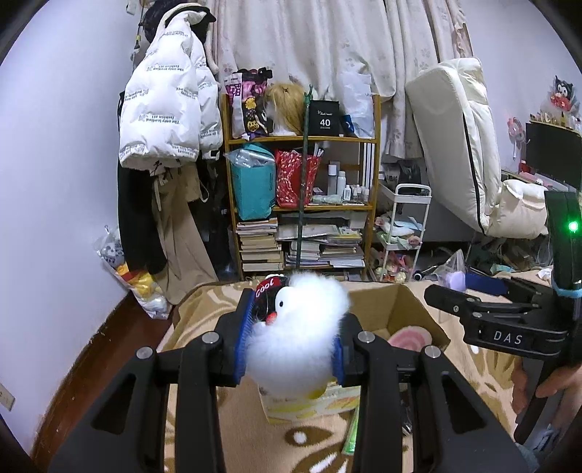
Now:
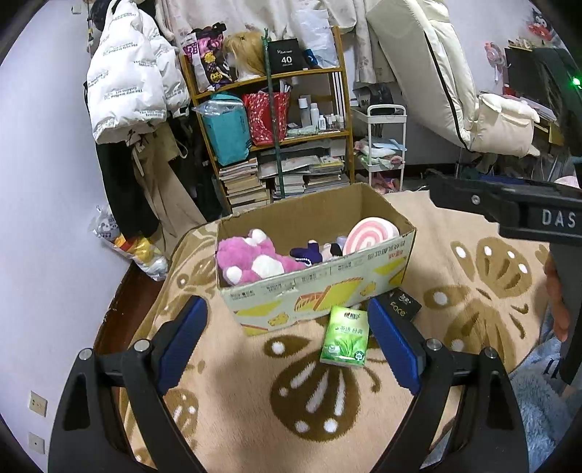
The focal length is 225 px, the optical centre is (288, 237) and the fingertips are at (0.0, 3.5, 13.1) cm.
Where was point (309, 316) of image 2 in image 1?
[334, 412]
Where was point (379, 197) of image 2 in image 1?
[416, 300]
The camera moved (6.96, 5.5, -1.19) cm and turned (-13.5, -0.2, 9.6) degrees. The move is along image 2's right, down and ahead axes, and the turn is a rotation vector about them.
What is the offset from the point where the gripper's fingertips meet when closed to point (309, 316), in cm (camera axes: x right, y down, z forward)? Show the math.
In image 1: (334, 412)
Lens distortion: too large to triangulate
Depth ~ 28.8 cm
Right of the camera ~ 2.8 cm
Down from the camera ~ 10.6 cm
From the fingertips = (right, down, depth) - fingertips = (2.8, 10.6, 28.8) - (0.0, 3.5, 13.1) = (2.8, 7.1, 15.7) cm
Between the fingers? no
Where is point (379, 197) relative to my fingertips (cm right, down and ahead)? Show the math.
In image 1: (416, 300)
Lens distortion: too large to triangulate
Depth ~ 31.5 cm
Right of the camera ~ 13.7 cm
Down from the camera ~ -6.0 cm
From the fingertips = (right, down, depth) - fingertips = (13.7, -6.0, 31.5) - (0.0, 3.5, 13.1) = (13.7, -9.5, 18.4) cm
Between the fingers? no
